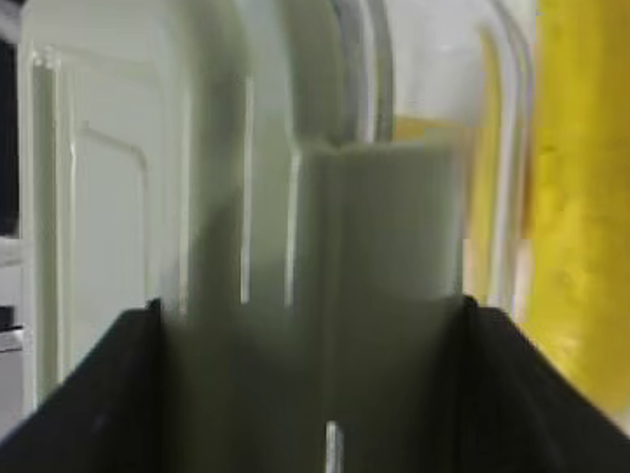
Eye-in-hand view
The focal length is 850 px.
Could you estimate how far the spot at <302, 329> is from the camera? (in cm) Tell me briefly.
I'd say 9.8 centimeters.

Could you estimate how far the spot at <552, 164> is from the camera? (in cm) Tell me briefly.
I'd say 25.5 centimeters.

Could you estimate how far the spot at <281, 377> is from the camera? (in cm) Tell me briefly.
I'd say 10.0 centimeters.

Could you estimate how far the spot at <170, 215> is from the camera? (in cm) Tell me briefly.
I'd say 10.8 centimeters.

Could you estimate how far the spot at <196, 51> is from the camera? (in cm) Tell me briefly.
I'd say 10.0 centimeters.

